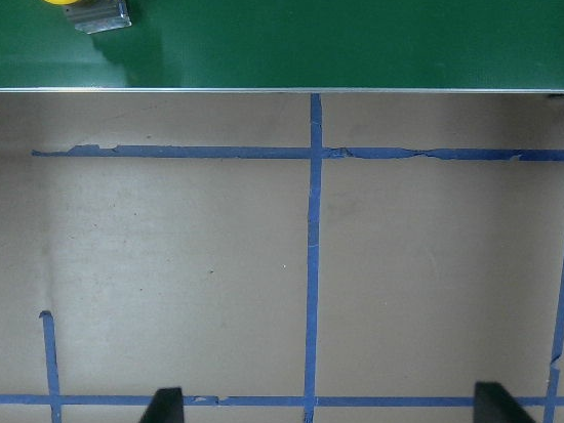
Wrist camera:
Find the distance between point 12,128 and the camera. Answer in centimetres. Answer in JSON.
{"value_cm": 41.9}
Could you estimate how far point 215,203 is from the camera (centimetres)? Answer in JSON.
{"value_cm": 42.7}
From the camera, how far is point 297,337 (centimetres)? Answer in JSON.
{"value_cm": 44.6}
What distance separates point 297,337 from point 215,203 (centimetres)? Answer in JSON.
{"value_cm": 14.8}
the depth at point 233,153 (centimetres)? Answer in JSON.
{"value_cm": 42.0}
